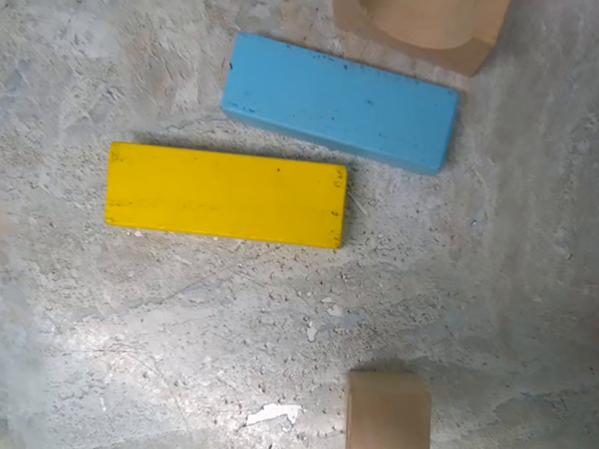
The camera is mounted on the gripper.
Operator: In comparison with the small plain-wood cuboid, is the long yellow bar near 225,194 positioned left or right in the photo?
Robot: left
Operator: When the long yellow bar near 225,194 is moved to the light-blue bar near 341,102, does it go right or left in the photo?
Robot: right
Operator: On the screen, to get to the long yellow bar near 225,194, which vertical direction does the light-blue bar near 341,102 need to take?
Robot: down
